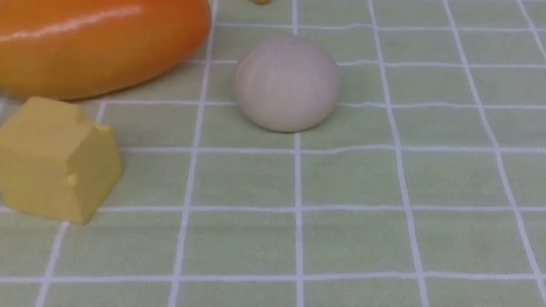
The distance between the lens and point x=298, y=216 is 30.0 centimetres.
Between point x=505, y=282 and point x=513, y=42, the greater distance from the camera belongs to point x=513, y=42.
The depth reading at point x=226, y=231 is 29.5 centimetres.
